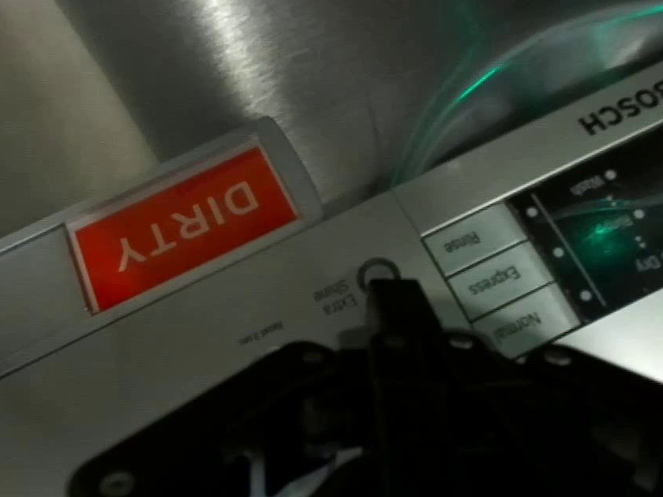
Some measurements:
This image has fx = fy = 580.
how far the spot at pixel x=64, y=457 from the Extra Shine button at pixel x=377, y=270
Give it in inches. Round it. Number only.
4
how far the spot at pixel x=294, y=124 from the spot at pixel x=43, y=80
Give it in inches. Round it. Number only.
5
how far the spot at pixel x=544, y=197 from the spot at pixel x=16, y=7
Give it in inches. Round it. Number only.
10
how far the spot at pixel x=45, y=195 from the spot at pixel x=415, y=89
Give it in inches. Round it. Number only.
6
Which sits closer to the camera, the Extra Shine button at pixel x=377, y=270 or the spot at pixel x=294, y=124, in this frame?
Extra Shine button at pixel x=377, y=270
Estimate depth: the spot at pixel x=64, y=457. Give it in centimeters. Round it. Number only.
17
